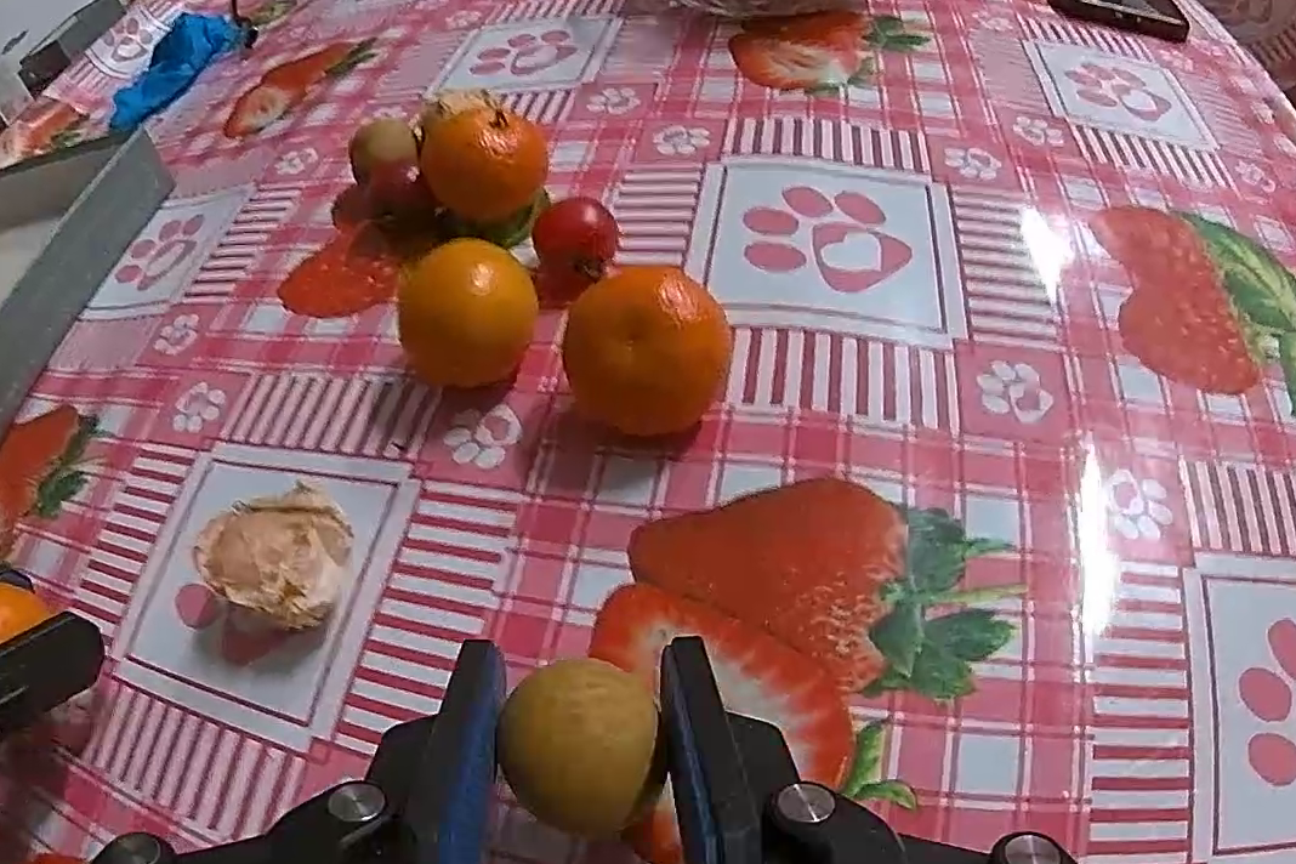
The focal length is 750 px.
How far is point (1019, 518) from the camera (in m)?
0.14
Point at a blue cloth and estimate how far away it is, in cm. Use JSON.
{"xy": [194, 40], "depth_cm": 36.4}
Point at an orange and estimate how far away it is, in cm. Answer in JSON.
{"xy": [646, 347], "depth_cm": 14.7}
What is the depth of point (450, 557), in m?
0.16
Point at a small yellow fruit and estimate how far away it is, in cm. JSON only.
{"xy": [578, 726], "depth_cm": 9.8}
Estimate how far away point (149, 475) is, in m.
0.20
